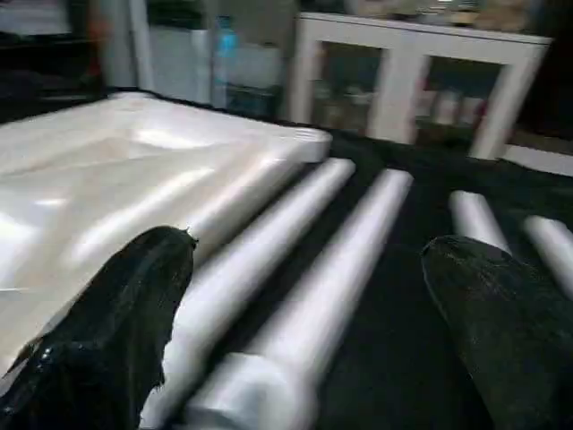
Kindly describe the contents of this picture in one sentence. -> Two dark gripper fingers extend over a black surface holding several long white rods and a large, pale, shallow object with a raised rim, with a white-framed cabinet in the blurred background.
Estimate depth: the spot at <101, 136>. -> Looks like 20.0 inches.
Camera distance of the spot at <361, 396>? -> About 8.3 inches.
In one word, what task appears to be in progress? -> Assembly
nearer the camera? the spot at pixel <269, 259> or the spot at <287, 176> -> I'd say the spot at pixel <269, 259>.
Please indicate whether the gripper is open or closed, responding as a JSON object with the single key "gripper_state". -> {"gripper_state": "open"}
